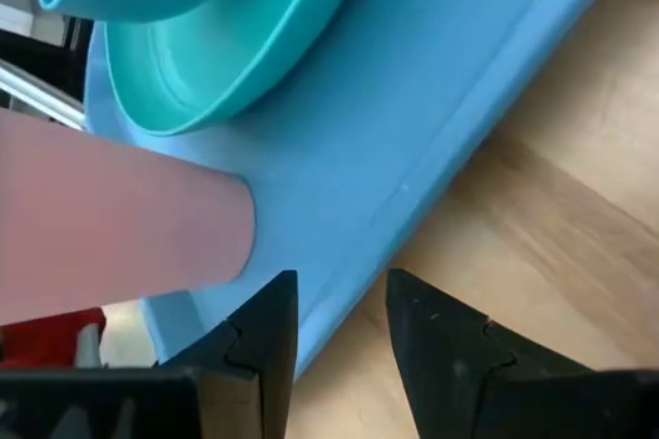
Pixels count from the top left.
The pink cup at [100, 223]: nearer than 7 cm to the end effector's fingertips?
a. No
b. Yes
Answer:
a
